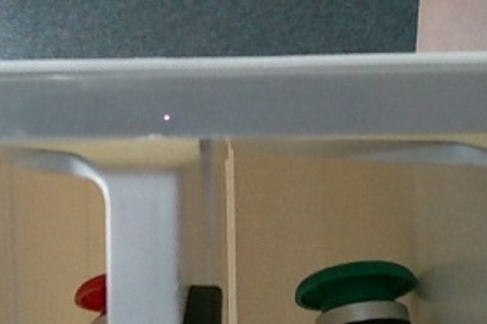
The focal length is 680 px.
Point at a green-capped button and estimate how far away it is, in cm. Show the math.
Location: (354, 286)
Endpoints: (296, 293), (414, 275)
Apparent size = √((414 - 296)² + (293 - 275)²) = 119 px
Actual size ≈ 3.7 cm
Distance = focal length × actual size / apparent size = 680 × 3.7 / 119 = 21.1 cm
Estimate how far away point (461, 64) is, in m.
0.103
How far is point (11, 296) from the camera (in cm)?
19.8
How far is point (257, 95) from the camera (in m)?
0.103
